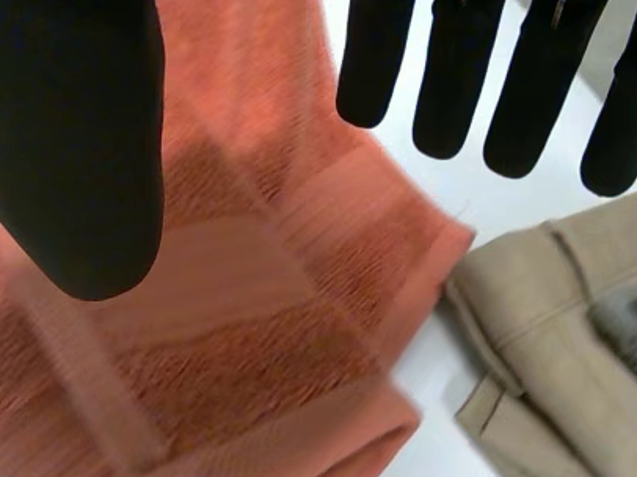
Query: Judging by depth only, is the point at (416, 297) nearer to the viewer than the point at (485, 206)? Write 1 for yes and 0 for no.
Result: 1
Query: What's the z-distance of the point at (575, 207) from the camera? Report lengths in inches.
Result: 15.8 inches
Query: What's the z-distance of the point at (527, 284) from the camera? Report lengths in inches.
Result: 9.1 inches
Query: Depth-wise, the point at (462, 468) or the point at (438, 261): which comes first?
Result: the point at (462, 468)
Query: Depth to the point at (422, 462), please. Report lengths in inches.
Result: 8.4 inches
